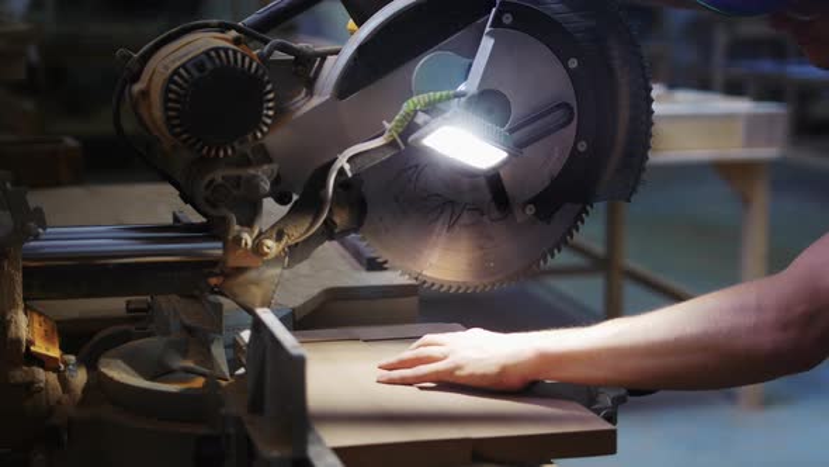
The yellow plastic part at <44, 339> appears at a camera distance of 75.6 in.
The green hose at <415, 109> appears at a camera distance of 72.1 in.
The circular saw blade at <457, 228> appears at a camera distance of 75.3 in.
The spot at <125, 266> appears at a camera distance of 70.8 in.
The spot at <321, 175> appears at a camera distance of 73.2 in.
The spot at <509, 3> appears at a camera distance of 73.8 in.
